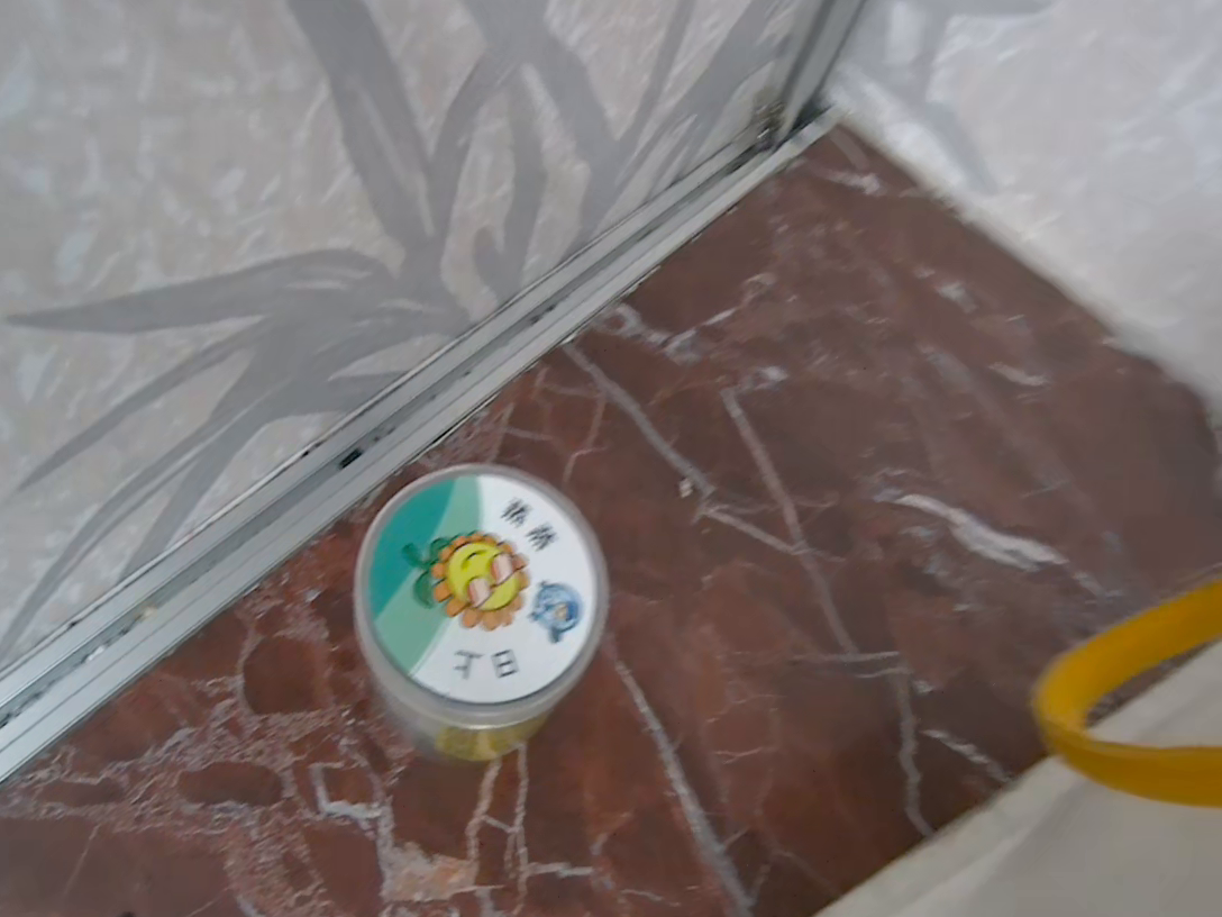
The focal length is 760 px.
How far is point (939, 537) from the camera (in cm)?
38.2
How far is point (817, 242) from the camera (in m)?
0.46
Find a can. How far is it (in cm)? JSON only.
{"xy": [479, 568], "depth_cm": 24.7}
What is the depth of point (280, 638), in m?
0.32
